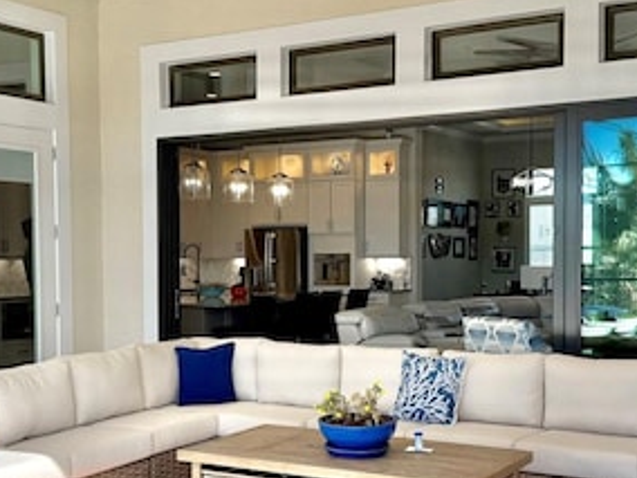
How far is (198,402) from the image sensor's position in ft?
20.6

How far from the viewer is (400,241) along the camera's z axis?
11698 millimetres

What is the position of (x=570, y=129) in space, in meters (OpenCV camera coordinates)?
(1.56, -0.68, 6.39)

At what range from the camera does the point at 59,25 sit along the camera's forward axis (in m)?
7.96

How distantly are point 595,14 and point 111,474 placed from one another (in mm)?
3918

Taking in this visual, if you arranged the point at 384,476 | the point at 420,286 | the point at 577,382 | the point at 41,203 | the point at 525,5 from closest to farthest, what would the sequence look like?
the point at 384,476 → the point at 577,382 → the point at 525,5 → the point at 41,203 → the point at 420,286

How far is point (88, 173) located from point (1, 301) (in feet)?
4.48

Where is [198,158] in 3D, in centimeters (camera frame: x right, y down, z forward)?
(-147, -98, 1242)

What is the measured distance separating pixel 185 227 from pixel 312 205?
1782 millimetres

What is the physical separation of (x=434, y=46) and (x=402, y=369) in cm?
233

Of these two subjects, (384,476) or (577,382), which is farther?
(577,382)

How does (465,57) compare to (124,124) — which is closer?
(465,57)

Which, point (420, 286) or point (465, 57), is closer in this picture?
point (465, 57)

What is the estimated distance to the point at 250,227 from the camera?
1246 centimetres

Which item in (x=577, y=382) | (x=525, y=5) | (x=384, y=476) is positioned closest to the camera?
(x=384, y=476)

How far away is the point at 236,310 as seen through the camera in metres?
10.4

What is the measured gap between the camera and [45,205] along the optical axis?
307 inches

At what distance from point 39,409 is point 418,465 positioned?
2.18m

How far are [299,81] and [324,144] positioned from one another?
4493mm

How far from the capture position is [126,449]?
17.1ft

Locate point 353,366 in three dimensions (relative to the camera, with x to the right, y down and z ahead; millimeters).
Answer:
(210, 777, 6153)

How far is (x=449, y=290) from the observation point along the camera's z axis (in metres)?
12.6

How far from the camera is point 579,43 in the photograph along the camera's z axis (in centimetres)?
632
